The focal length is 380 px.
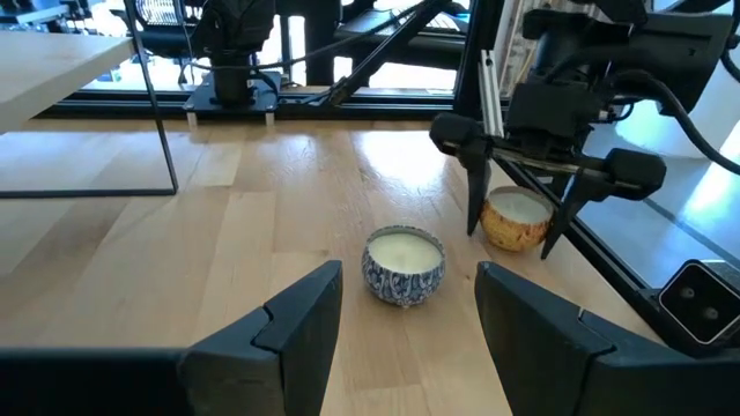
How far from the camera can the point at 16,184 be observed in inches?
14.66

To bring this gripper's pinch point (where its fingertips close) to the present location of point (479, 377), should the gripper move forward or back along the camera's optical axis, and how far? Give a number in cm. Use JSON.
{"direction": "forward", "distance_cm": 12.4}

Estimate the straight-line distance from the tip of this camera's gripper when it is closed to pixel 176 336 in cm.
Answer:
20.2

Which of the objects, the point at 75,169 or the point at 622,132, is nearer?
the point at 75,169

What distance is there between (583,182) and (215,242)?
0.308m

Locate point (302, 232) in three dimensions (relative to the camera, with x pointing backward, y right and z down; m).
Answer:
(-0.342, -0.065, 0.019)

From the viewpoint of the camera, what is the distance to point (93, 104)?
1.678 feet

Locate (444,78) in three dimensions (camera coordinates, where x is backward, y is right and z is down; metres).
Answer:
(-0.883, 0.168, -0.317)

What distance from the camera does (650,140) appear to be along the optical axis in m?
2.833

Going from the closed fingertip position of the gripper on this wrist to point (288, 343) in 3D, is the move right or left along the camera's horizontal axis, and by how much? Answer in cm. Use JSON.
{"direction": "left", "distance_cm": 2.4}

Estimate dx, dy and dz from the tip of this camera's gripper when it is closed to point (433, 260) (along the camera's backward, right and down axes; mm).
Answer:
(-166, 34, 17)

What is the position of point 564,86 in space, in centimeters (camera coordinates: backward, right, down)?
(-27.9, 14.3, -9.5)

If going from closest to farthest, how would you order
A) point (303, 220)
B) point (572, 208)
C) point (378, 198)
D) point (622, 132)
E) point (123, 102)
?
point (572, 208) → point (303, 220) → point (378, 198) → point (123, 102) → point (622, 132)

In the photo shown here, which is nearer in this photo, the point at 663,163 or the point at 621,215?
the point at 663,163

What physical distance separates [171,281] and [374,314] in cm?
15.5

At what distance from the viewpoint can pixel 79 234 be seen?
31.8 cm

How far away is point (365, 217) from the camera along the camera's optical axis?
369 millimetres

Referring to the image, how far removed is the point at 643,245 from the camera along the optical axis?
1.789m

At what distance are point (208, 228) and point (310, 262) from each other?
4.09 inches

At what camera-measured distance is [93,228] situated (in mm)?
325

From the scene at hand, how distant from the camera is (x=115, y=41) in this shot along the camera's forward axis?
0.282 metres

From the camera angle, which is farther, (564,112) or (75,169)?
(75,169)

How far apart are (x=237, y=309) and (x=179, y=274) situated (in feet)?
0.204

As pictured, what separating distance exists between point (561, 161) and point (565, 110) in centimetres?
5.9

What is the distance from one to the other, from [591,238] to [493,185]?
12.3 centimetres

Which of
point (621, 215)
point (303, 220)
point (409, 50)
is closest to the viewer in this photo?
point (303, 220)

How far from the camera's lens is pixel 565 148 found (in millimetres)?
308
